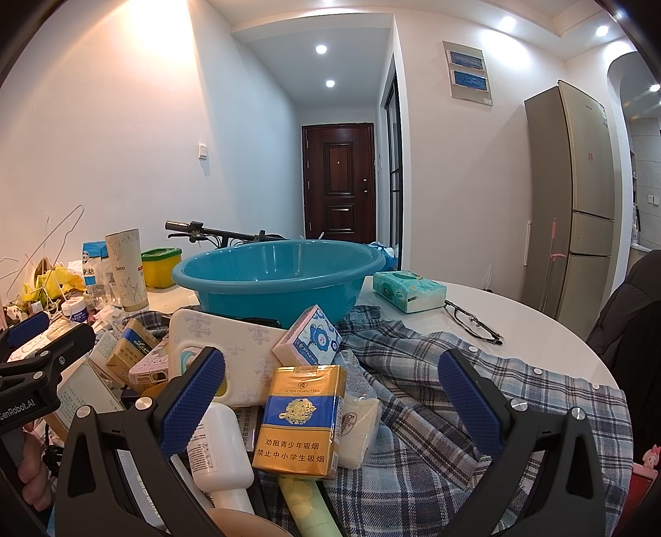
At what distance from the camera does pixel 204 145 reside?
1249mm

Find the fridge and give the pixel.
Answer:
[578,198]

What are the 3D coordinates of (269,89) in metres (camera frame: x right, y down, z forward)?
(-0.634, -2.012, 2.125)

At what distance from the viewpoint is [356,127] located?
138.96 inches

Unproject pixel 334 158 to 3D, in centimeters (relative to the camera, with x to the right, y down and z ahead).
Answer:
(9.0, -188.0, 375.1)

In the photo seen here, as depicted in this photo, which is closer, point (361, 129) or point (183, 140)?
point (183, 140)

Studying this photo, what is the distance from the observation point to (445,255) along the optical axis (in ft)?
4.949

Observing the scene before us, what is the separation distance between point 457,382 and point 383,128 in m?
3.444

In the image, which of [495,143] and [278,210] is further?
[278,210]

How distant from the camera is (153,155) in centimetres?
86.2

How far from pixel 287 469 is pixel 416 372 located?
0.150 meters

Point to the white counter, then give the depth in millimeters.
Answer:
(533, 331), 305 millimeters

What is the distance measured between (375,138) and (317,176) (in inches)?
44.24

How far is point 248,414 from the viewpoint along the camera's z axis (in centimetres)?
17.7

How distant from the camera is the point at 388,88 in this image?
2083 mm

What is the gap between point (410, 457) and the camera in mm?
145

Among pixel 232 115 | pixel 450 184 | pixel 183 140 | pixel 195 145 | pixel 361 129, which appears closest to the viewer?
pixel 183 140

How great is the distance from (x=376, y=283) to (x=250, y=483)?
0.422 metres

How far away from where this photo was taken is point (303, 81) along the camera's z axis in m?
2.429
